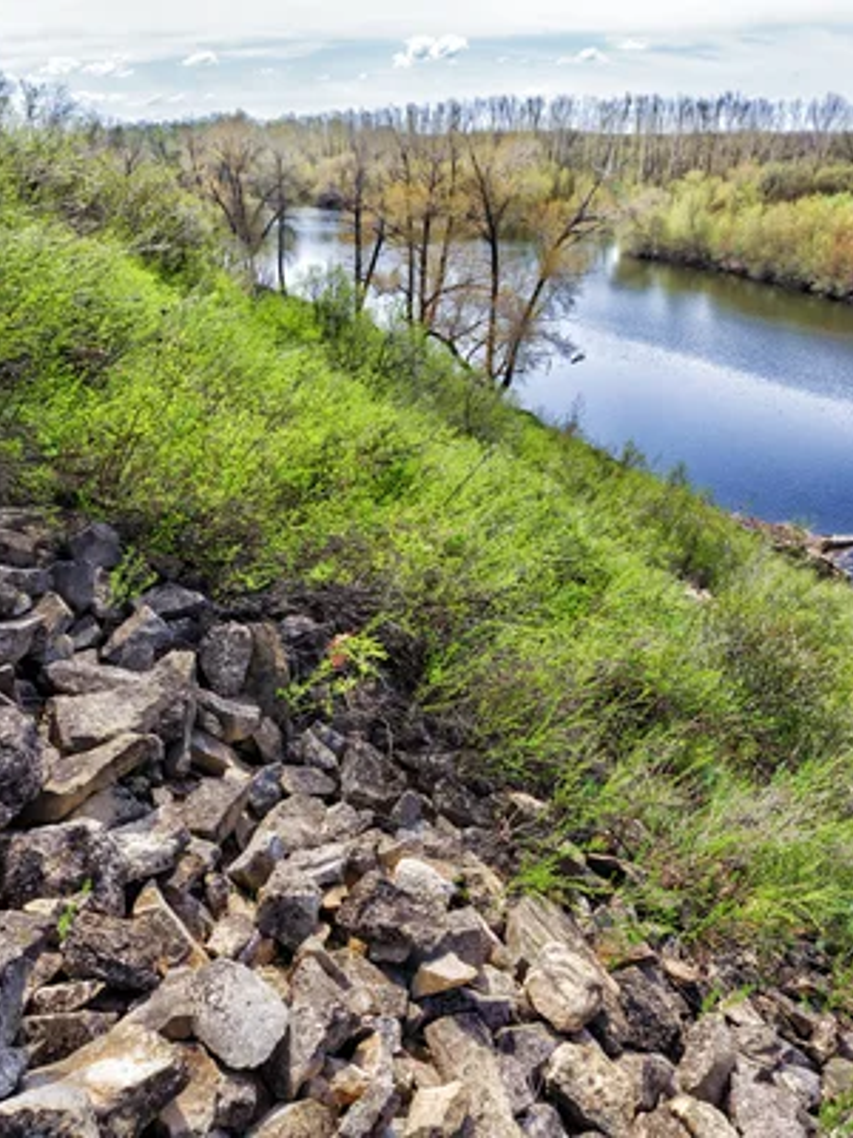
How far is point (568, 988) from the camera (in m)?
2.57
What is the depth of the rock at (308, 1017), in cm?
202.9
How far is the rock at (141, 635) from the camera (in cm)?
303.3
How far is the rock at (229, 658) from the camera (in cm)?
311.1
